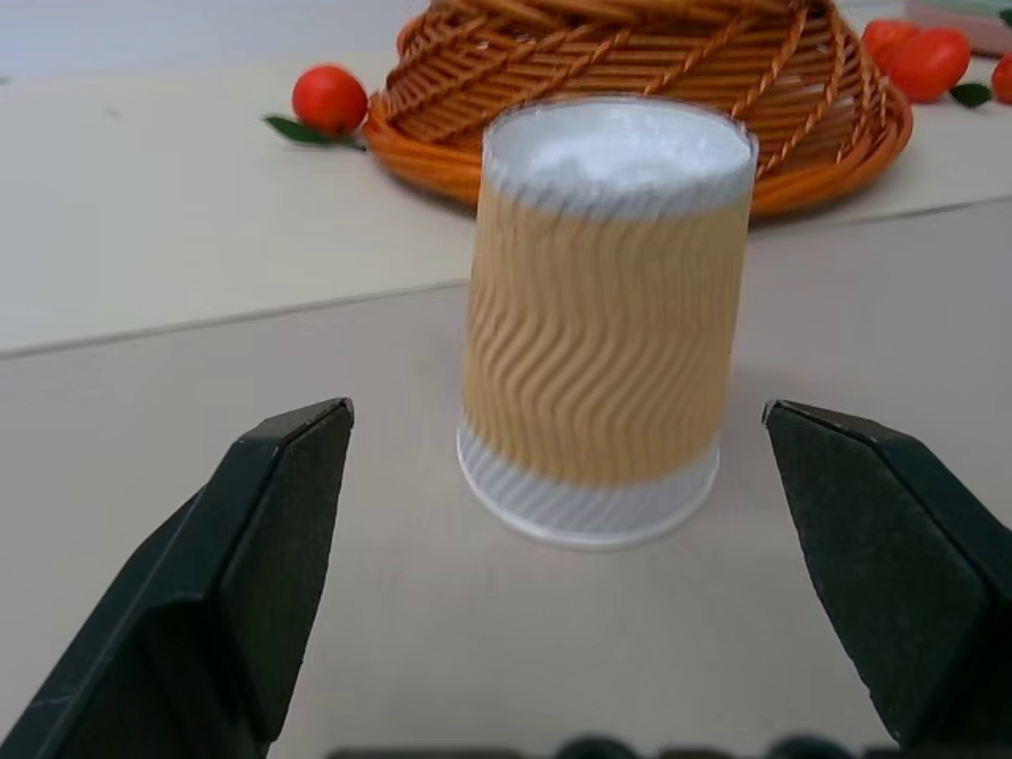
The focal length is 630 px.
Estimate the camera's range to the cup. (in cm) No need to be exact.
12 centimetres or so.
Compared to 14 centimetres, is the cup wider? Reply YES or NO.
NO
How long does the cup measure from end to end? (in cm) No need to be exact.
Somewhere around 10 centimetres.
